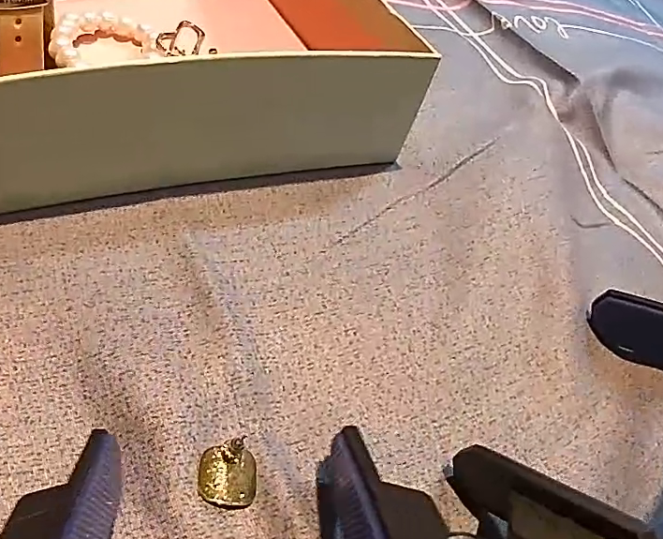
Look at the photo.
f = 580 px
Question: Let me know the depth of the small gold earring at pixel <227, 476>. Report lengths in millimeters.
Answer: 119 millimeters from the camera.

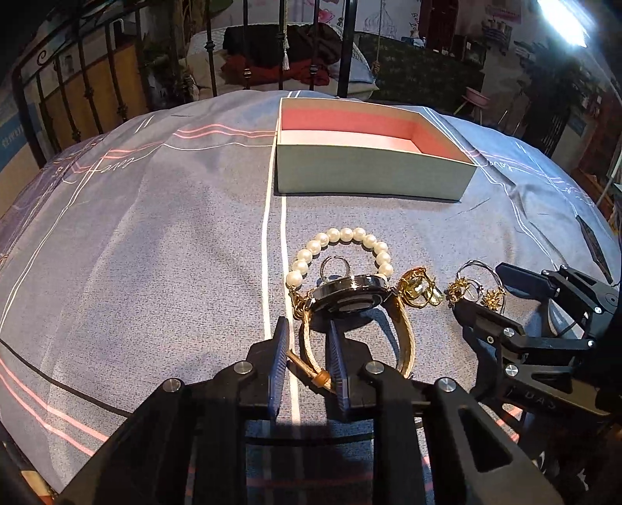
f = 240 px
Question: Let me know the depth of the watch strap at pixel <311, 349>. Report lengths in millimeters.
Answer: 106 millimeters from the camera.

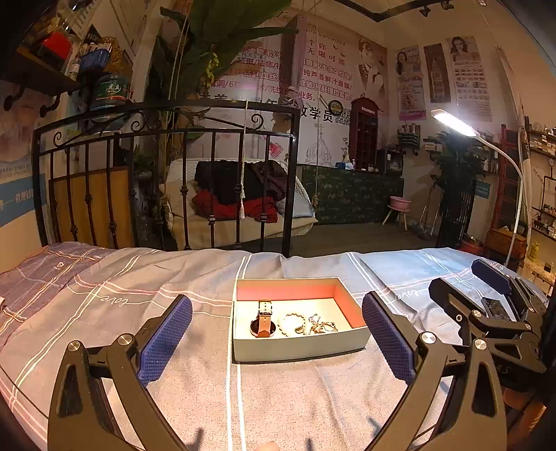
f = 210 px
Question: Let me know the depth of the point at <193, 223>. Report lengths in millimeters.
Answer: 1292 millimeters from the camera.

